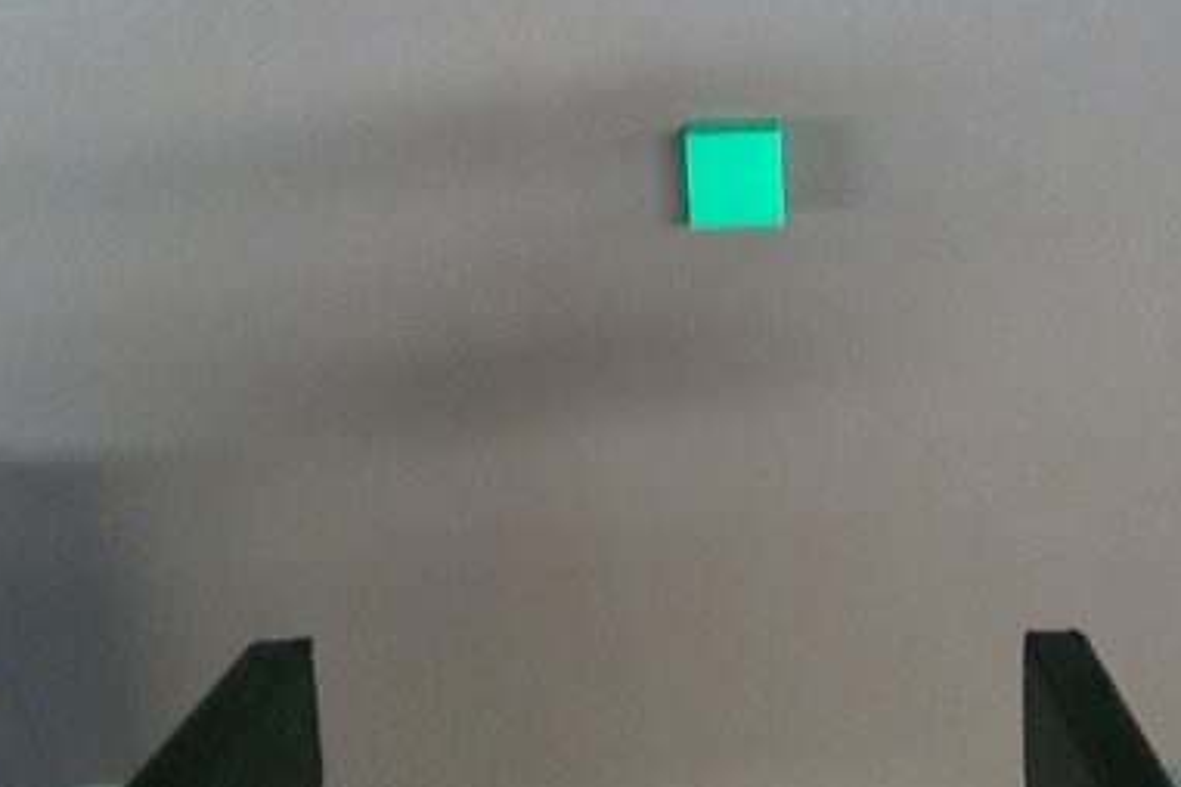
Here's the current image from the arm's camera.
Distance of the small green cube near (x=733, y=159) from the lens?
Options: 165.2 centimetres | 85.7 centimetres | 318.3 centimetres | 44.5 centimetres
44.5 centimetres
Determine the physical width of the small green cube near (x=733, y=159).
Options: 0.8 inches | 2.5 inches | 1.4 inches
1.4 inches
